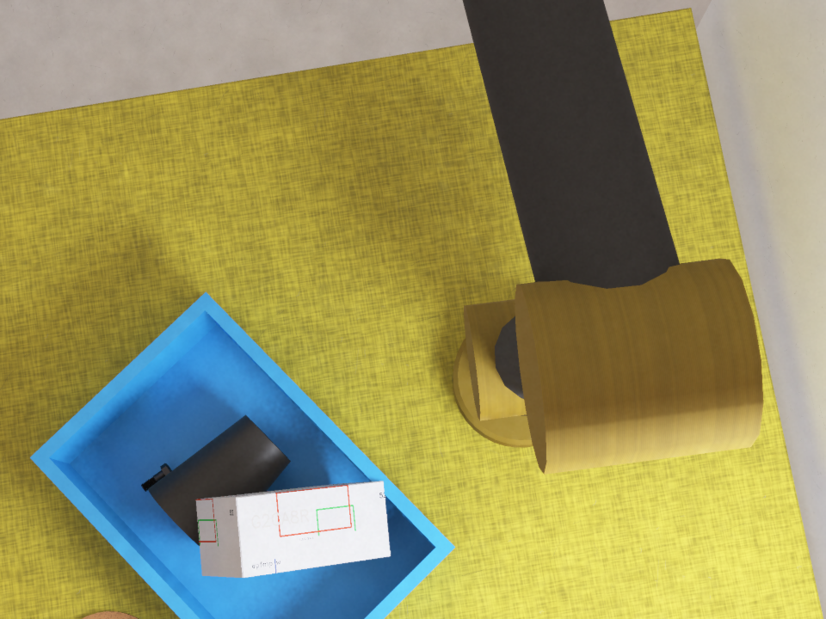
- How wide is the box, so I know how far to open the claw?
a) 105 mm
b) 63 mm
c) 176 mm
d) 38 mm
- b
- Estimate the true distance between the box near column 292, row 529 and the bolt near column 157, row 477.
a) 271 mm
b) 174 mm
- b
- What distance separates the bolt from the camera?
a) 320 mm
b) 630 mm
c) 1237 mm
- c
